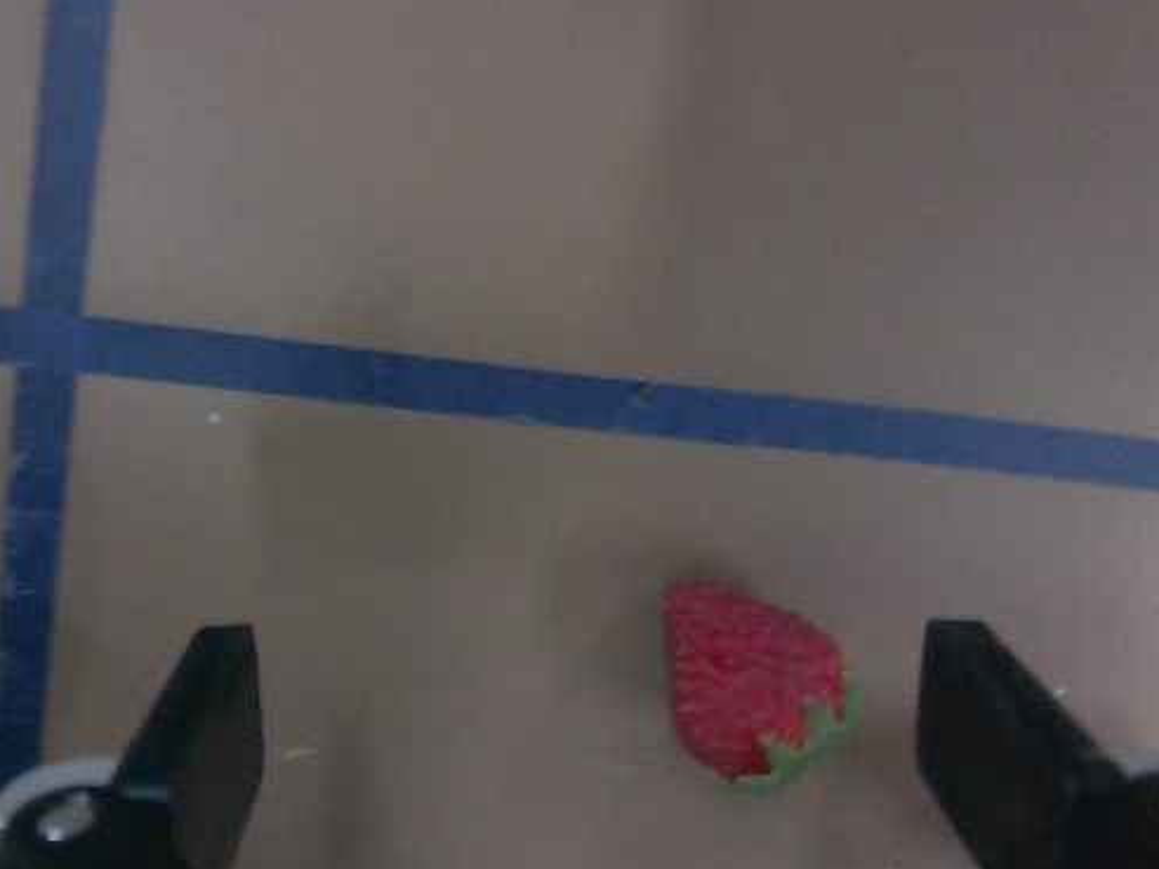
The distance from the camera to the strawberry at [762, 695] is 18.4cm.
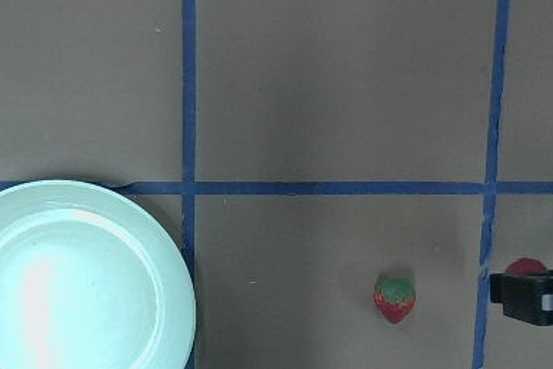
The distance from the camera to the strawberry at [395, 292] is 50.5cm.
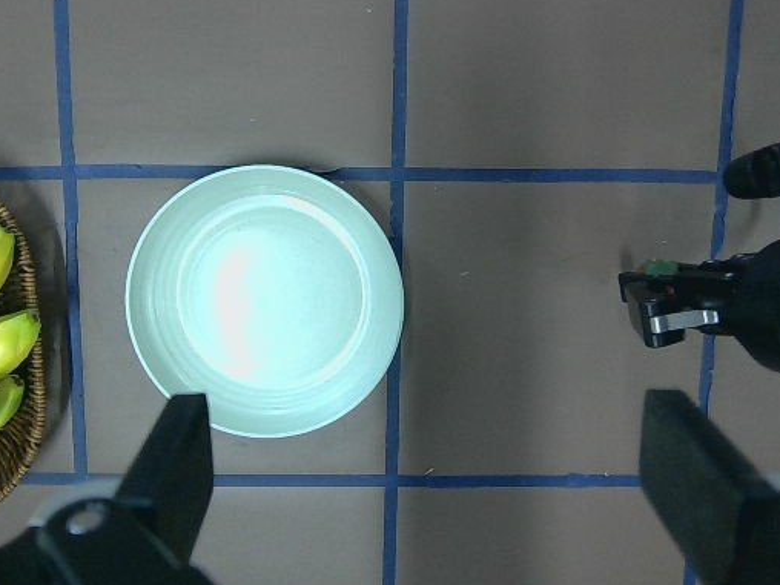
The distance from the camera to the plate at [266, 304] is 52.6cm.
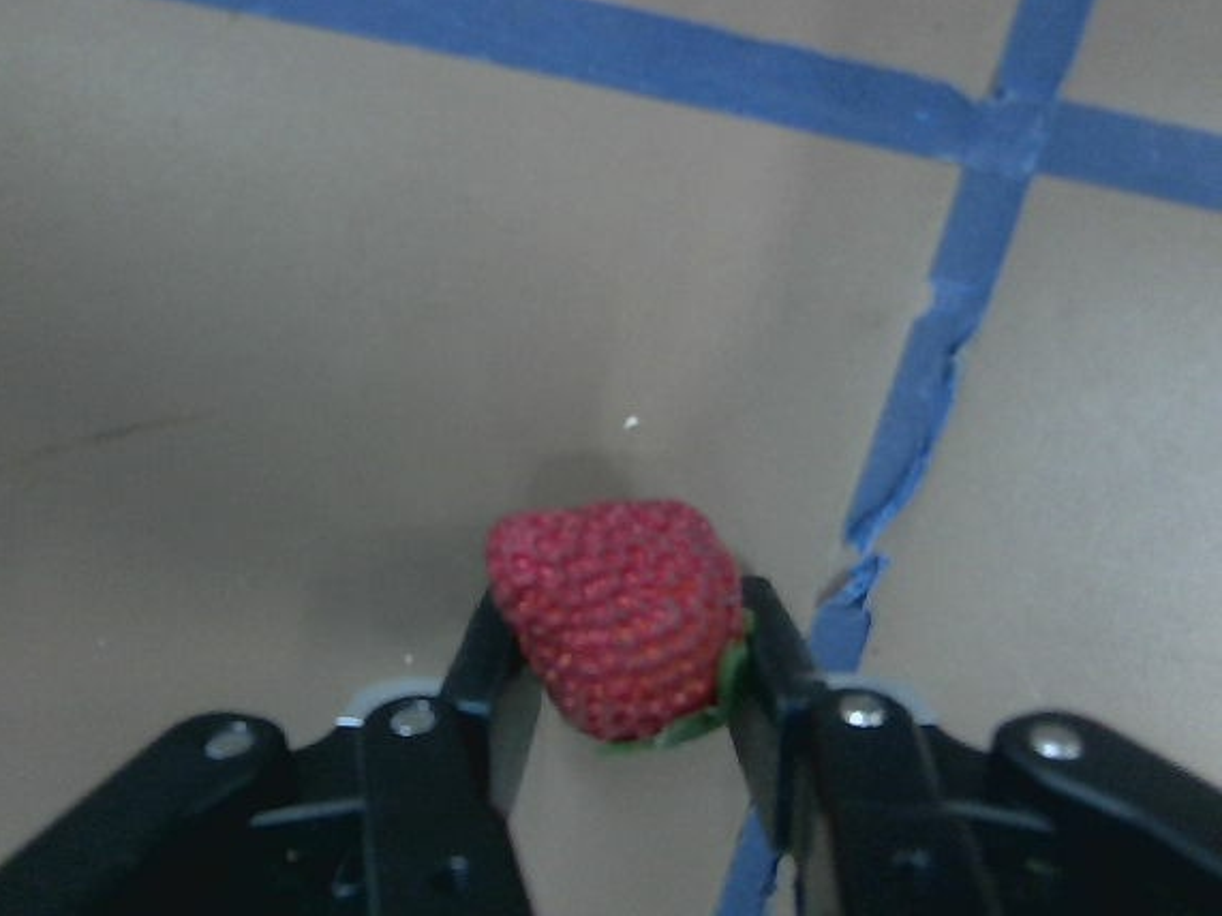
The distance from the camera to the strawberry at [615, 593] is 12.8cm.
